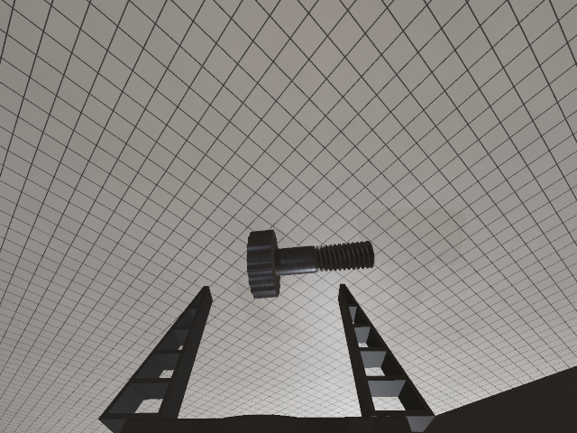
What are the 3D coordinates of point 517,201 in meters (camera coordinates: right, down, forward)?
(0.134, -0.009, 0.143)

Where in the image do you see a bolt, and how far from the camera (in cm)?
(297, 261), 13.3 cm

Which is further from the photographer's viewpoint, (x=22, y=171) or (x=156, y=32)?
(x=22, y=171)

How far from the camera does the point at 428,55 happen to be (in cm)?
10.5

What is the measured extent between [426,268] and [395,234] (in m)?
0.041

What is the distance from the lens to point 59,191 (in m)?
0.139

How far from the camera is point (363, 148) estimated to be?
0.126m

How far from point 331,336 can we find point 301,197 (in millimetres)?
138

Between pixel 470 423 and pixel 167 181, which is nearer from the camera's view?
pixel 167 181

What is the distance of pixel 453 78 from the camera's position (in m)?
0.110

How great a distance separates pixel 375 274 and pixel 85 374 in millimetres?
298

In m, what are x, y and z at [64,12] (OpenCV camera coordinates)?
(-0.089, -0.081, 0.097)

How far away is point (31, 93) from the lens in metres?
0.112

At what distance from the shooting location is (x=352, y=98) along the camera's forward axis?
0.374 ft

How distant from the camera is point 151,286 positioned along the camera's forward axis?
0.179 meters

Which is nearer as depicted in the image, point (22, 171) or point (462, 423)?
point (22, 171)

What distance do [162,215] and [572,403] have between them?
0.594m

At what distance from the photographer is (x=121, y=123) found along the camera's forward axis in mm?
119
